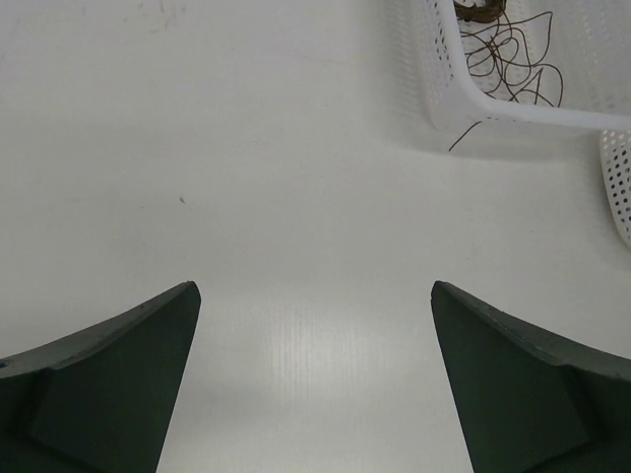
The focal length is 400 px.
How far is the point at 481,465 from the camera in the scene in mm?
104

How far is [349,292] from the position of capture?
376 millimetres

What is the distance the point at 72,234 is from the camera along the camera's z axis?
1.063 ft

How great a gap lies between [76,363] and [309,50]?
1.415 ft

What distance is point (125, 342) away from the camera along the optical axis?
9.4cm

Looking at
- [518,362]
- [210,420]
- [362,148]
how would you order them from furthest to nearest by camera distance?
[362,148]
[210,420]
[518,362]

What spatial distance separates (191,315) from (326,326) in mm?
232

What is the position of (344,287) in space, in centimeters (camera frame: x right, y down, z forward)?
(2.8, 4.9, 37.6)

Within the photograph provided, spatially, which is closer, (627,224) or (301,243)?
(301,243)

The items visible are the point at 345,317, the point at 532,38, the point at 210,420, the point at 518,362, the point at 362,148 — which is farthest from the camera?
the point at 532,38

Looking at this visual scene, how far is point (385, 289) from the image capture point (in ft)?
1.272

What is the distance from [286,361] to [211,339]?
0.217 feet

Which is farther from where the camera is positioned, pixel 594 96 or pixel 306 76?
pixel 594 96

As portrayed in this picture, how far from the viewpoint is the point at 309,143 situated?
40.8 centimetres

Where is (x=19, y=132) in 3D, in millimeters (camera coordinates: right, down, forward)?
(-248, -87, 335)

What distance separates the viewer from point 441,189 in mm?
438

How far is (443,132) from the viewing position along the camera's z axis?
1.512ft

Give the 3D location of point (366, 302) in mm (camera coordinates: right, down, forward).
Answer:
(48, 63, 379)

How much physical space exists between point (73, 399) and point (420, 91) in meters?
0.471

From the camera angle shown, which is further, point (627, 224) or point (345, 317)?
point (627, 224)

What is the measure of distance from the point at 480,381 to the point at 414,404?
28.8 cm

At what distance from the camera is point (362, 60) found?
455mm

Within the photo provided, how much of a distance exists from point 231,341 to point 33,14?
34.6cm
